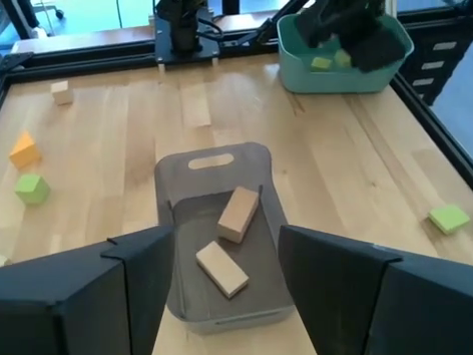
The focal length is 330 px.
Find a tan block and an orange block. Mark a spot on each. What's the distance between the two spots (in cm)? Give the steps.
Tan block: at (240, 210), depth ≈ 39.9 cm
Orange block: at (26, 153), depth ≈ 50.8 cm
Difference across the image ≈ 33.1 cm
Depth difference = 50.8 - 39.9 = 10.9 cm
Straight-line distance = sqrt(difference across the image^2 + depth difference^2) = sqrt(33.1^2 + 10.9^2) = 34.8 cm
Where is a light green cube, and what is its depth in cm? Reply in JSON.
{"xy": [322, 63], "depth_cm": 56.0}
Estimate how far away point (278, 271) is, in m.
0.379
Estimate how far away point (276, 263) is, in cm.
38.5
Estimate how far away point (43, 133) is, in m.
0.567
